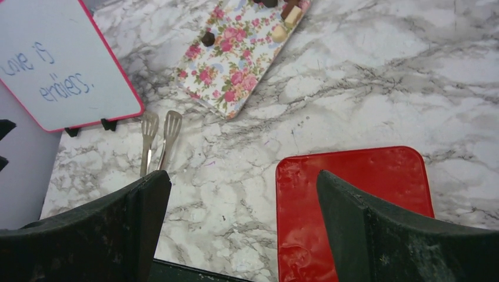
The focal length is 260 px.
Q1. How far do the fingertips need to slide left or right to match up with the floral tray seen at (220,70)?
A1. 58 millimeters to the left.

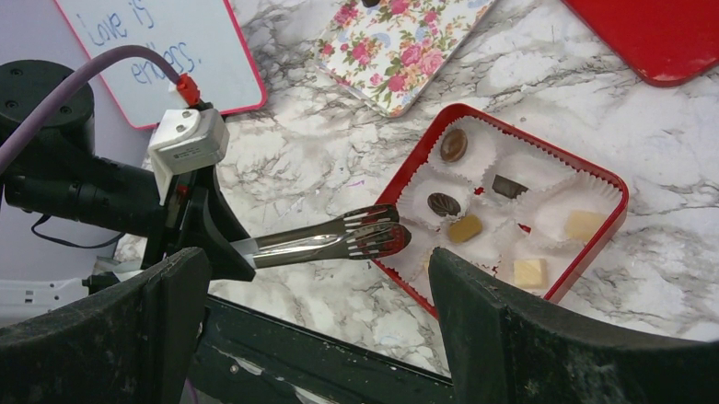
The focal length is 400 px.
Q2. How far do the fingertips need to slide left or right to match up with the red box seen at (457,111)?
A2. 137 millimeters to the right.

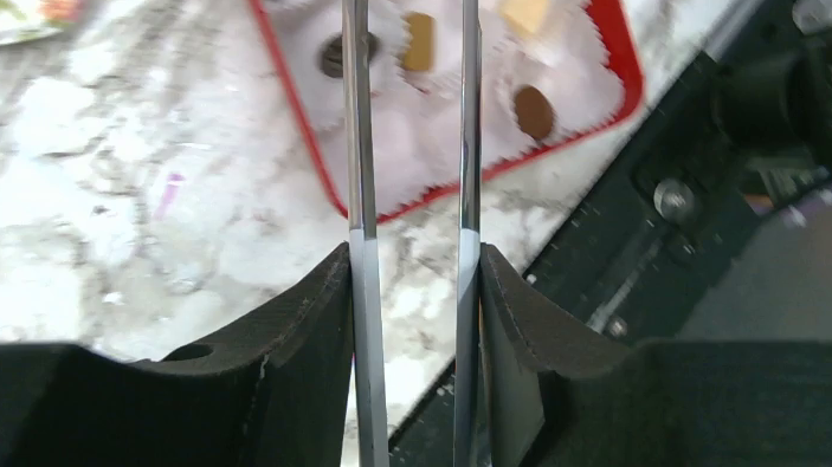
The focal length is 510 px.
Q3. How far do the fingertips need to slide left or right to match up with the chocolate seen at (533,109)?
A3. 62 millimeters to the right.

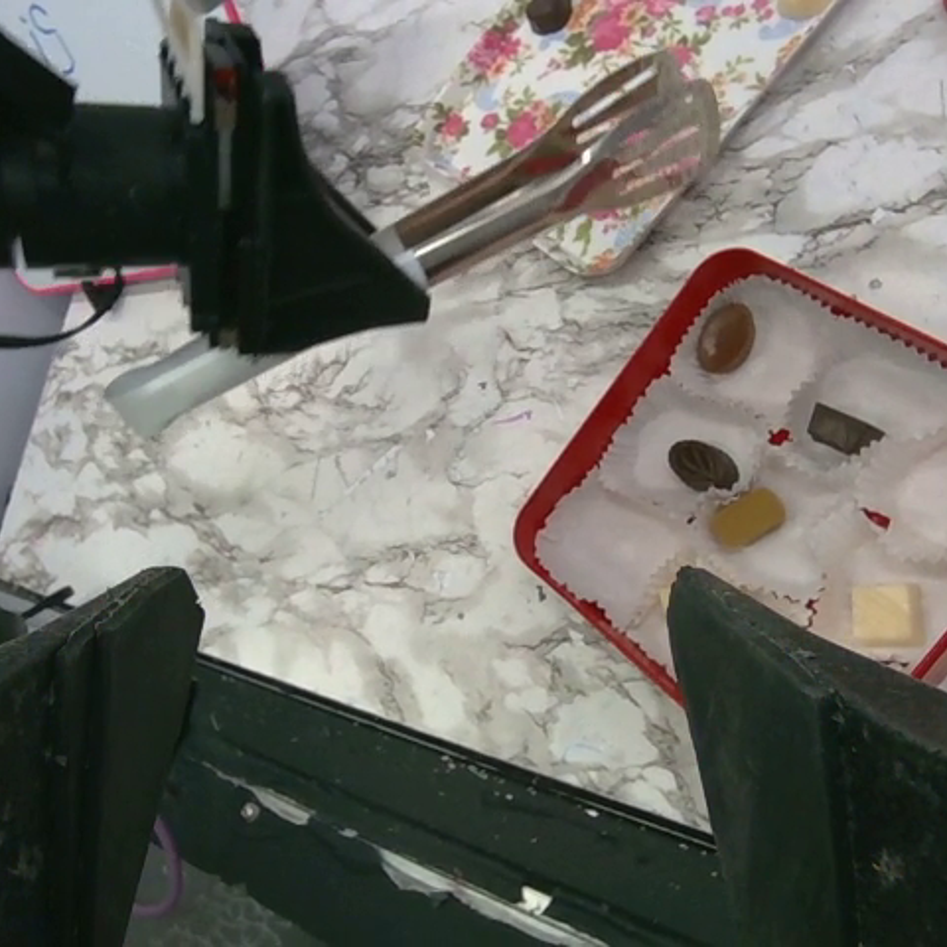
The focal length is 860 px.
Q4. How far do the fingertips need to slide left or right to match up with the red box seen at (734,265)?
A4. 139 millimeters to the right.

